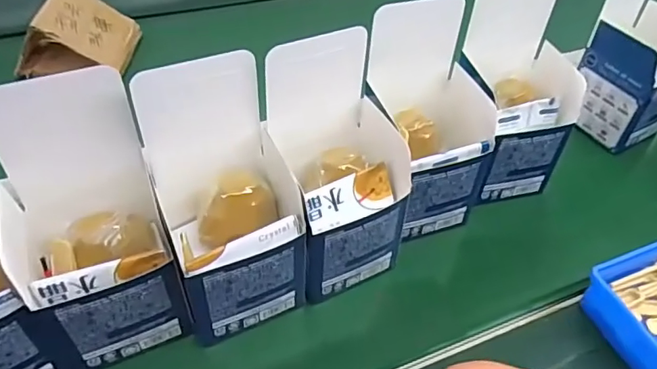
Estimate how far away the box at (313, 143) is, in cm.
38.2
